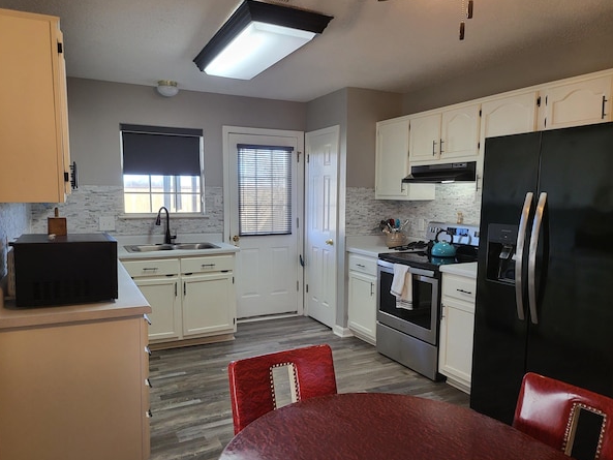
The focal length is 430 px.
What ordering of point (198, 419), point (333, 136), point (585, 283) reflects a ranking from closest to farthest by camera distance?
point (585, 283), point (198, 419), point (333, 136)

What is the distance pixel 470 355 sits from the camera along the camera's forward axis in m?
2.92

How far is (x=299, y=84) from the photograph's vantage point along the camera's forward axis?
400cm

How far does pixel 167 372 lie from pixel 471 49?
327 cm

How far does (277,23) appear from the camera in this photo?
2378mm

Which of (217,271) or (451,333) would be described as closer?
(451,333)

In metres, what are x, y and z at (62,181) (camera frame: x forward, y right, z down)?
(1.80, -1.03, -0.20)

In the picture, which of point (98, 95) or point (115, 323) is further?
point (98, 95)

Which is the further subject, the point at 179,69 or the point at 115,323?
the point at 179,69

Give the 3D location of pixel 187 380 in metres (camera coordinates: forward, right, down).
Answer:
(3.19, -0.89, 1.13)

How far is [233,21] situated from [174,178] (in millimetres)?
2188

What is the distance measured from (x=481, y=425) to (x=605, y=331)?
1143mm

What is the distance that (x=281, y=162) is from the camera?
4803 millimetres

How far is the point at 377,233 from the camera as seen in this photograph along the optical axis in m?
4.34

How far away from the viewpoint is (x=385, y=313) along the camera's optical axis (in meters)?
3.66

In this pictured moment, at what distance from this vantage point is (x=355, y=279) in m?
4.12

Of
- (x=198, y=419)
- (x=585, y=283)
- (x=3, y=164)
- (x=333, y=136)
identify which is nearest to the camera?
(x=3, y=164)

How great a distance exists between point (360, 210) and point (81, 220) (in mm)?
2596

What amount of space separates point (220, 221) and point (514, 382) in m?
3.09

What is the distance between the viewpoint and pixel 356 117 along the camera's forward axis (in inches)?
163

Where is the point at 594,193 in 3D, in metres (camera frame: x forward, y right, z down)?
(2.02, 1.33, -0.17)

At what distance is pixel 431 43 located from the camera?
9.57 ft

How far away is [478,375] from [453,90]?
2.42 metres
